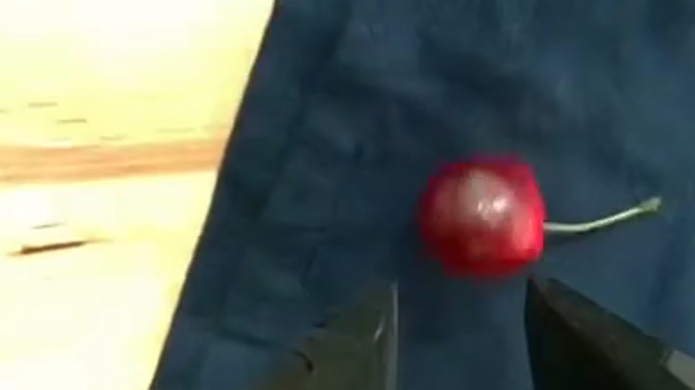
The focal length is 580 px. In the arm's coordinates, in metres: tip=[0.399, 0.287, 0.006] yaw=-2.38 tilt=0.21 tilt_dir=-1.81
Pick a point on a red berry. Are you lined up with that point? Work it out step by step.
Red berry: at (479, 208)
Going straight down, the gripper lands at: (464, 293)
Offset right in the picture: about 0.000 m
Offset up in the picture: about 0.019 m
Picture right, in the arm's axes = (cos(yaw), sin(yaw)) = (cos(-2.38), sin(-2.38)) = (-0.724, -0.690)
Picture up, in the arm's axes = (-sin(yaw), cos(yaw)) = (0.690, -0.724)
Move = offset right * picture right + offset up * picture up = 0.000 * (-0.724, -0.690) + 0.019 * (0.690, -0.724) = (0.013, -0.014) m
Goal = tip + move = (0.399, 0.287) + (0.013, -0.014) = (0.412, 0.273) m
Length of the move = sqrt(0.013^2 + (-0.014)^2) = 0.019 m
Lined up (within 0.02 m)? 0.019 < 0.02, so yes
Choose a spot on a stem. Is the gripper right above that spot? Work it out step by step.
Stem: at (554, 228)
Going straight down, the gripper lands at: (464, 293)
Offset right in the picture: about 0.018 m
Offset up in the picture: about 0.012 m
Picture right, in the arm's axes = (cos(yaw), sin(yaw)) = (cos(-2.38), sin(-2.38)) = (-0.724, -0.690)
Picture up, in the arm's axes = (-sin(yaw), cos(yaw)) = (0.690, -0.724)
Move = offset right * picture right + offset up * picture up = 0.018 * (-0.724, -0.690) + 0.012 * (0.690, -0.724) = (-0.005, -0.021) m
Goal = tip + move = (0.399, 0.287) + (-0.005, -0.021) = (0.394, 0.266) m
Length of the move = sqrt((-0.005)^2 + (-0.021)^2) = 0.022 m
Lined up (within 0.02 m)? 0.022 >= 0.02, so no
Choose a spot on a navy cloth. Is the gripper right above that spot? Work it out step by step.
Navy cloth: at (602, 25)
Going straight down, the gripper lands at: (464, 293)
Offset right in the picture: about 0.023 m
Offset up in the picture: about 0.050 m
Picture right, in the arm's axes = (cos(yaw), sin(yaw)) = (cos(-2.38), sin(-2.38)) = (-0.724, -0.690)
Picture up, in the arm's axes = (-sin(yaw), cos(yaw)) = (0.690, -0.724)
Move = offset right * picture right + offset up * picture up = 0.023 * (-0.724, -0.690) + 0.050 * (0.690, -0.724) = (0.018, -0.052) m
Goal = tip + move = (0.399, 0.287) + (0.018, -0.052) = (0.417, 0.235) m
Length of the move = sqrt(0.018^2 + (-0.052)^2) = 0.055 m
Lined up (within 0.02 m)? 0.055 >= 0.02, so no
